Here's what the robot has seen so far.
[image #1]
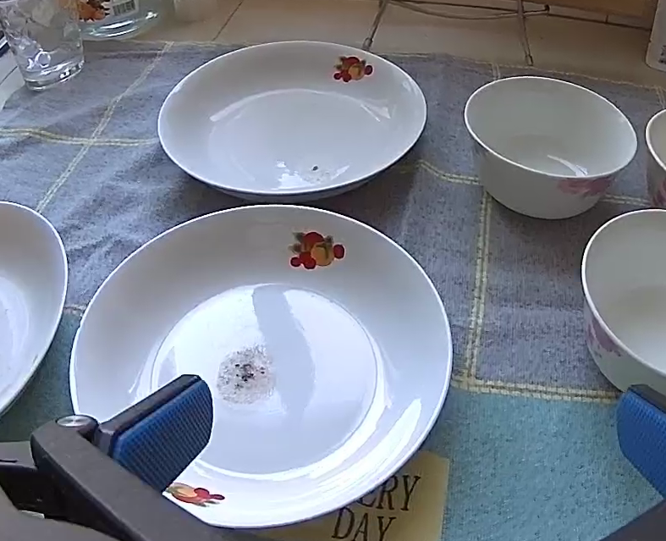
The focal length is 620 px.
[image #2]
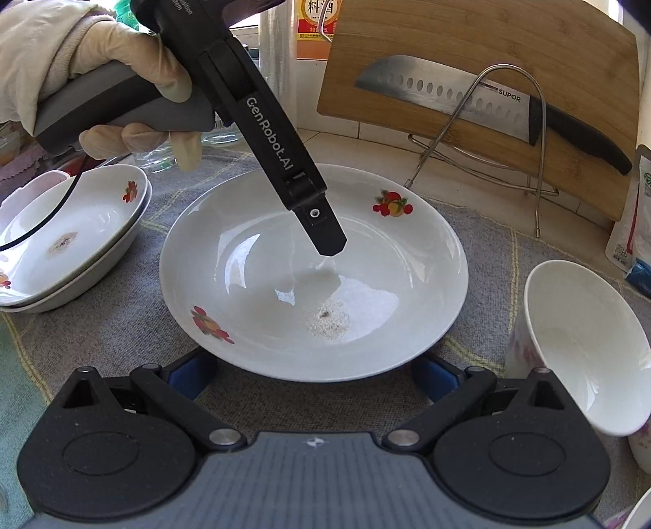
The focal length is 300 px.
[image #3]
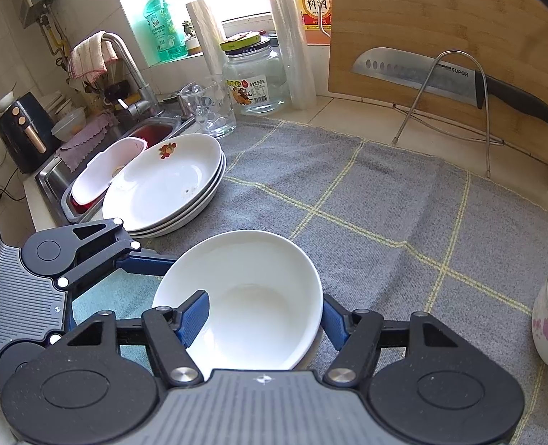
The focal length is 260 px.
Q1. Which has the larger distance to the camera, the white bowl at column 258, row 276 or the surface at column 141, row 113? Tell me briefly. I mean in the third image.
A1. The surface at column 141, row 113, by depth.

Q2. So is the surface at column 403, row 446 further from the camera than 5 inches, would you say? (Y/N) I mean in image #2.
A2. N

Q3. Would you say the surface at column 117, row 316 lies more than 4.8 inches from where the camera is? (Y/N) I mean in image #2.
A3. Y

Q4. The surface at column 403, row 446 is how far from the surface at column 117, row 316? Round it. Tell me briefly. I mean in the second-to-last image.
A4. Close to 7 inches.

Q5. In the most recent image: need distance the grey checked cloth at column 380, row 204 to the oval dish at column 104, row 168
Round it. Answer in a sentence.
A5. I'd say 25 inches.

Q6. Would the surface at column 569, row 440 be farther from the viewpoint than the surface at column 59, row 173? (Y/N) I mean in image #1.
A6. N

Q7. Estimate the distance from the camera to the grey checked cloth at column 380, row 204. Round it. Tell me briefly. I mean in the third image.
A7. Around 11 inches.

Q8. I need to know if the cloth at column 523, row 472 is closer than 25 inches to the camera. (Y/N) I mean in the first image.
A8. Y

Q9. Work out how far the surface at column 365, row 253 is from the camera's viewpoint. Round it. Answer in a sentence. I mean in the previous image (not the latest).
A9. The surface at column 365, row 253 sits about 8 inches away.

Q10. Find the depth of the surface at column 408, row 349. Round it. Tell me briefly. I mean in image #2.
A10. About 5 inches from the camera.

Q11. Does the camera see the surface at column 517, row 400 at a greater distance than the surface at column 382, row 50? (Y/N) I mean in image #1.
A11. N

